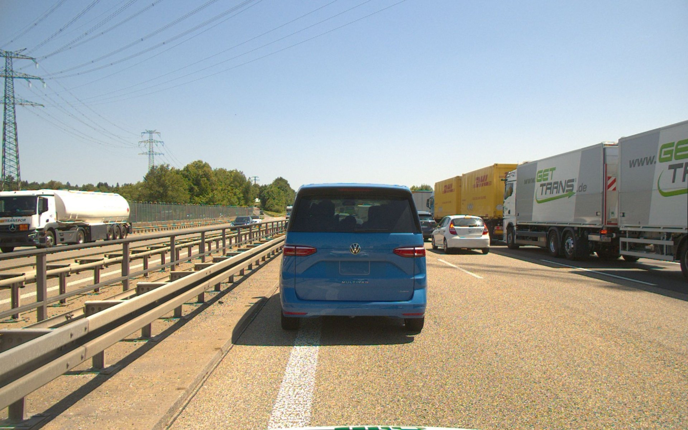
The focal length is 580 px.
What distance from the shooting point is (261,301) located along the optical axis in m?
9.45

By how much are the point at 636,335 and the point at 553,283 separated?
5543mm

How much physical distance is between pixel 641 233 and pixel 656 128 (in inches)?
135

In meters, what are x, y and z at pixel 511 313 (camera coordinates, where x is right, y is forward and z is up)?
(2.54, 9.05, -1.52)

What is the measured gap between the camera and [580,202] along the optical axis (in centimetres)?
1936

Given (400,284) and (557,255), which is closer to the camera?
(400,284)

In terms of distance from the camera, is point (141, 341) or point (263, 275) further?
point (263, 275)

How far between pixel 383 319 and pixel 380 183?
80.7 inches

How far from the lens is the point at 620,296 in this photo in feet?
36.1

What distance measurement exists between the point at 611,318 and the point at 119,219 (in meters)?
38.1

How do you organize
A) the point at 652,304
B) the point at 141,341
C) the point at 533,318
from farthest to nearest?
the point at 652,304 → the point at 533,318 → the point at 141,341

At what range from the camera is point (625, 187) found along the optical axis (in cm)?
1630

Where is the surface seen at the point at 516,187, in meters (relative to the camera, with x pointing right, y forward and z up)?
(7.46, 25.81, 1.00)

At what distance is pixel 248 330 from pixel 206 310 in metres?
1.40

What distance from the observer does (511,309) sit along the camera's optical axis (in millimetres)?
9467

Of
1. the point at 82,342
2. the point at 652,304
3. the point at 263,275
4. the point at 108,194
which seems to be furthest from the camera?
the point at 108,194

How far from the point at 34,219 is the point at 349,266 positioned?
28908mm

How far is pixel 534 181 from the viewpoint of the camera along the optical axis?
23.7m

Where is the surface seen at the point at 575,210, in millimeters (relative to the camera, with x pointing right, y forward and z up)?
(7714, 19739, 30)

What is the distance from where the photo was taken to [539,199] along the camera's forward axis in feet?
75.4

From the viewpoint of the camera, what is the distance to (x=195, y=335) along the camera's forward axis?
6.85 meters

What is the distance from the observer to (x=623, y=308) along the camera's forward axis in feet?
31.7

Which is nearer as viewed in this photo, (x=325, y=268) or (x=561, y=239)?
(x=325, y=268)
